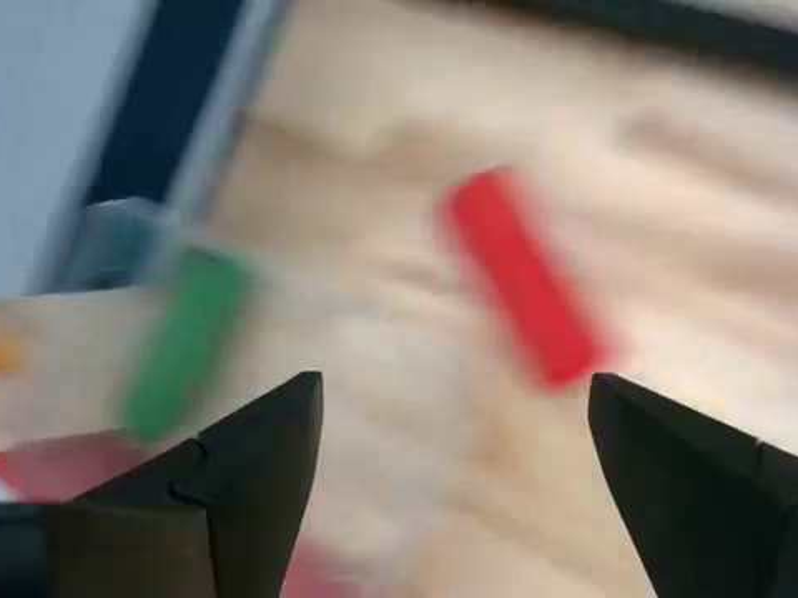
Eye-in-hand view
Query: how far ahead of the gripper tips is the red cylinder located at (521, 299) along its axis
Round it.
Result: Estimated 0.16 m.
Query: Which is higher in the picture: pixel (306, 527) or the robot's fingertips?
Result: The robot's fingertips are higher in the picture.
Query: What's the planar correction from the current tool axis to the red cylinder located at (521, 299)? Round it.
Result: You'd move 0.05 m to the right and 0.04 m down.
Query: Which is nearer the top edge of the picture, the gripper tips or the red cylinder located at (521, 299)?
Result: The red cylinder located at (521, 299) is nearer the top of the picture than the gripper tips.
